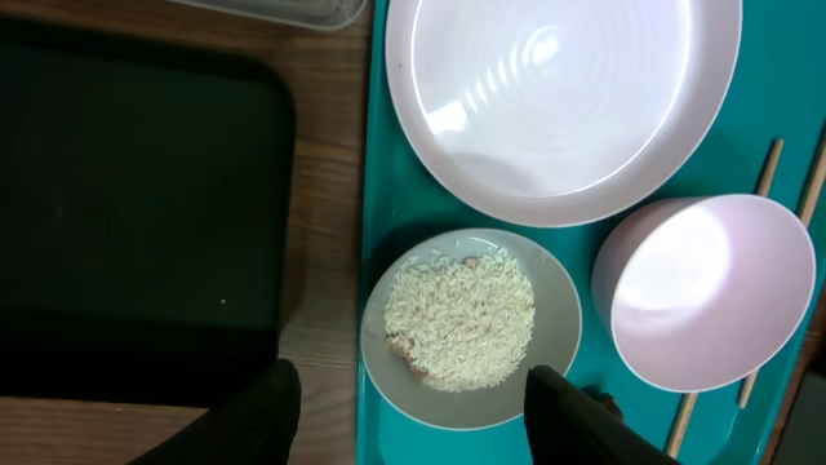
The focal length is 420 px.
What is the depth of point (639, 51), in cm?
23.3
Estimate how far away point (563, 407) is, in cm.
7.3
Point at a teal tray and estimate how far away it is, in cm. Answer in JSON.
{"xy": [776, 101], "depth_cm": 25.3}
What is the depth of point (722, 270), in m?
0.27
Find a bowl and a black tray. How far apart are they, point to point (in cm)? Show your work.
Bowl: pixel (478, 408), depth: about 24.9 cm
Black tray: pixel (147, 127), depth: about 22.5 cm
Difference in the image plane: about 24.4 cm
Depth difference = 24.9 - 22.5 = 2.4 cm
Total distance = sqrt(difference in the image plane^2 + depth difference^2) = sqrt(24.4^2 + 2.4^2) = 24.5 cm
